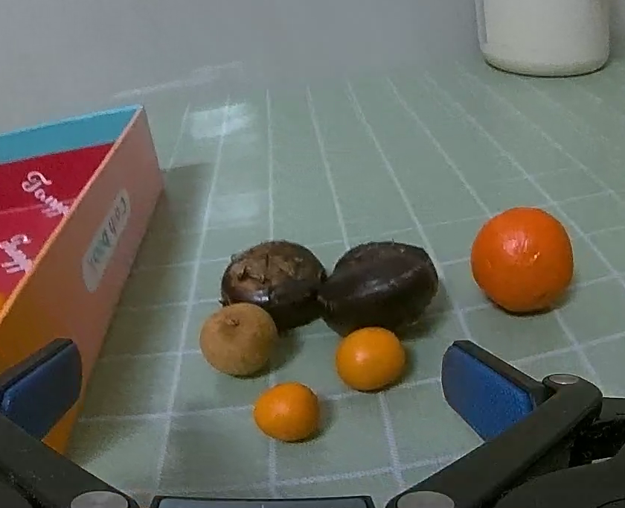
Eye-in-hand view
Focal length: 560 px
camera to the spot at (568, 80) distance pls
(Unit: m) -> 0.421 m.
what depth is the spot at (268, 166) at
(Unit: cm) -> 35.7 cm.
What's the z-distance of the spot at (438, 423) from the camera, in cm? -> 16.6 cm.
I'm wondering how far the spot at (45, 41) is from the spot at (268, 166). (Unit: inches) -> 13.5 in.
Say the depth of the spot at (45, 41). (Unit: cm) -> 51.4 cm.
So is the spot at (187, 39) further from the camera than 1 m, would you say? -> No.
